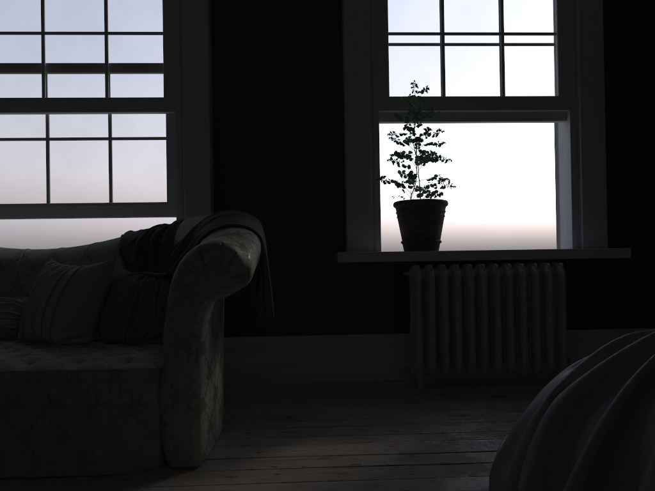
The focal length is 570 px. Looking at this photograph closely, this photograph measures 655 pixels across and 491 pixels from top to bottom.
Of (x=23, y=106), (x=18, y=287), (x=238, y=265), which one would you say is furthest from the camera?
(x=23, y=106)

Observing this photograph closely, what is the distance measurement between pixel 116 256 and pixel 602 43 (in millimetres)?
3585

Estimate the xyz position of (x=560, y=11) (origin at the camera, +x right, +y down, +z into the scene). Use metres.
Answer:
(1.65, -1.75, 4.03)

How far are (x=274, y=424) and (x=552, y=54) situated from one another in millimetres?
3179

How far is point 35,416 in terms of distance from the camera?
2.32 metres

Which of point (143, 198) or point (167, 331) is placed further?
point (143, 198)

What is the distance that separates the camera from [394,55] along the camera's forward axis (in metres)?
4.00

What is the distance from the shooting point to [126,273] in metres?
3.08

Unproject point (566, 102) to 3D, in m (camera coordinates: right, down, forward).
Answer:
(1.69, -1.09, 4.02)

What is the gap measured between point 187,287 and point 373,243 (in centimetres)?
188

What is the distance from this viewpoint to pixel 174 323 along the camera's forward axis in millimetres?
2341

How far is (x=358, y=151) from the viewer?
393 cm

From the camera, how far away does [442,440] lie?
8.76 feet

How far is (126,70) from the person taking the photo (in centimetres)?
392

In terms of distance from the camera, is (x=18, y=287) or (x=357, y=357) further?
(x=357, y=357)

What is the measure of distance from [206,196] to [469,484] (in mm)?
2550

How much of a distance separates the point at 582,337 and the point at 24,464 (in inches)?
141

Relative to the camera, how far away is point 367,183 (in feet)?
12.9

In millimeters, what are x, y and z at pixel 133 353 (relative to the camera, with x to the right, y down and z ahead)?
(-870, 432, 2542)

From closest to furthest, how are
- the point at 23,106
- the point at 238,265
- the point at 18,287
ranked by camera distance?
the point at 238,265, the point at 18,287, the point at 23,106

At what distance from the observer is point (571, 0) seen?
13.2 ft

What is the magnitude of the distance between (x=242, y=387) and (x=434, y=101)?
239 centimetres

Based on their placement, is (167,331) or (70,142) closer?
(167,331)
